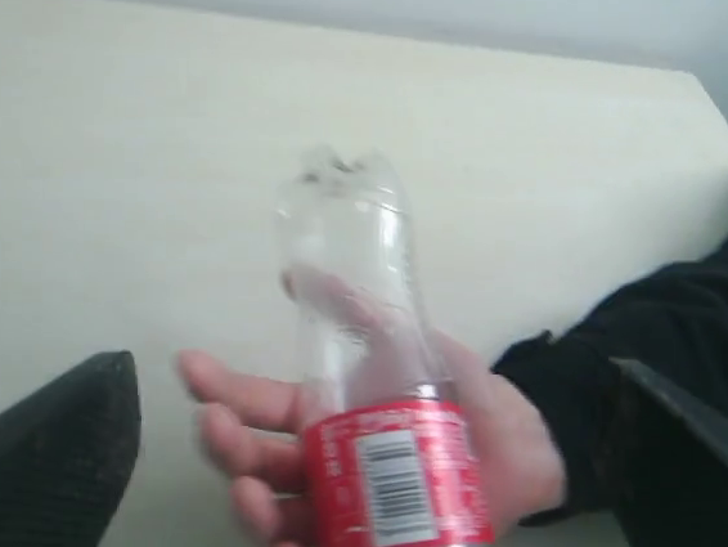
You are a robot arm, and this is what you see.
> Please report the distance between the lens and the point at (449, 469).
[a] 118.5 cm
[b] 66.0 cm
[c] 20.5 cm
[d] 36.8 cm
[c]
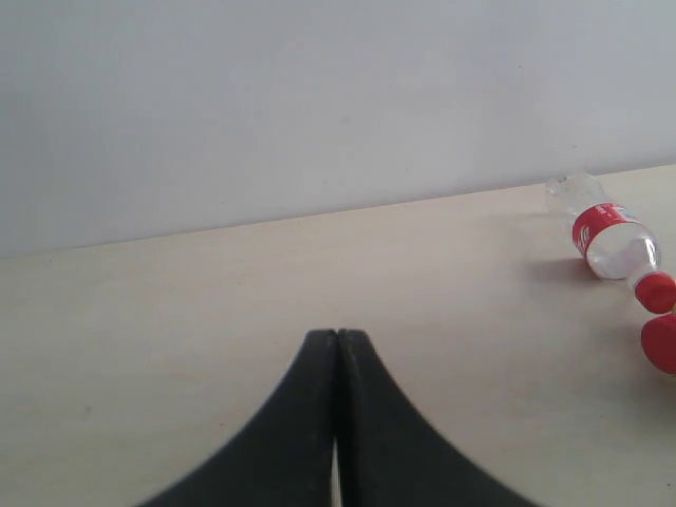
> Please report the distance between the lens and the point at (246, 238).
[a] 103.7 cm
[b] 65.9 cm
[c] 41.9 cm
[b]
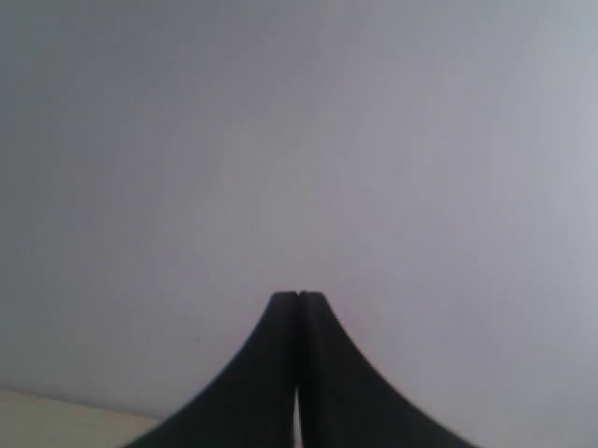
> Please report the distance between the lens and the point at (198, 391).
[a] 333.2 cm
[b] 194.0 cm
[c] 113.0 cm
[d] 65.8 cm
[d]
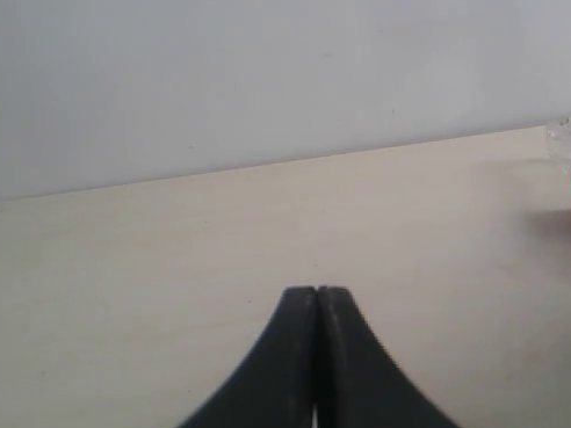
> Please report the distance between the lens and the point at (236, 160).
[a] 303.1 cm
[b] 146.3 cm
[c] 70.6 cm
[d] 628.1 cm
[c]
